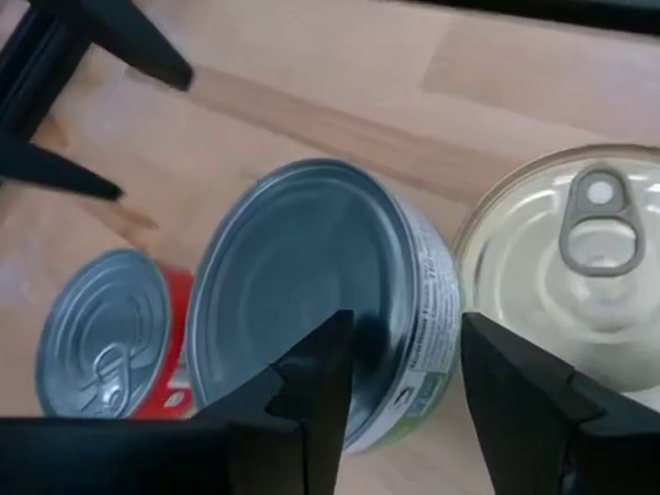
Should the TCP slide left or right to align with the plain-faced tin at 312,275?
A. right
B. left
B.
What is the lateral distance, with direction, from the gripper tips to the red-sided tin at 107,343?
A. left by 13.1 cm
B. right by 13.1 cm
A.
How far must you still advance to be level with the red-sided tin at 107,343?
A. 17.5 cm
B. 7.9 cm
B.
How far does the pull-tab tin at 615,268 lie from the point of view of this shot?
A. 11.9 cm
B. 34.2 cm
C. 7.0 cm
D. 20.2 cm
A.
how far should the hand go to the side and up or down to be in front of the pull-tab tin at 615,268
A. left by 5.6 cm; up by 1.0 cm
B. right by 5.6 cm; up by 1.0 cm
B.
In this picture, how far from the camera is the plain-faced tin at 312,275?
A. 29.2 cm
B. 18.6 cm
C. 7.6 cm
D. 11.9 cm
D.
